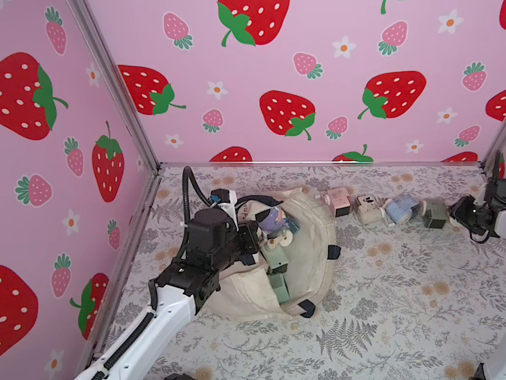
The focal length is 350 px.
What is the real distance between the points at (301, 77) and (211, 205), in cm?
52.0
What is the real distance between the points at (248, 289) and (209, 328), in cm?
20.9
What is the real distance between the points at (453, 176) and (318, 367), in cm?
77.7
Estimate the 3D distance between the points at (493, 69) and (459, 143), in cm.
27.5
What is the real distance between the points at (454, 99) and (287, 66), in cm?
52.6
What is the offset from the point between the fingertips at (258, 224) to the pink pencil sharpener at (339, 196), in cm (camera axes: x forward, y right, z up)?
25.5, 21.6, 6.5
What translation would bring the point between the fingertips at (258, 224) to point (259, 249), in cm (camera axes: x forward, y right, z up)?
-9.6, 1.3, -4.5
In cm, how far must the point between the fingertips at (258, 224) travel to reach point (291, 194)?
11.7
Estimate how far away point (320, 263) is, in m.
0.934
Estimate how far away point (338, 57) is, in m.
0.977
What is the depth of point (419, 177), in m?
1.212
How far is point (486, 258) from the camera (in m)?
1.005
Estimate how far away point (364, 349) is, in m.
0.845
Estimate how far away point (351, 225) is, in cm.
107.7
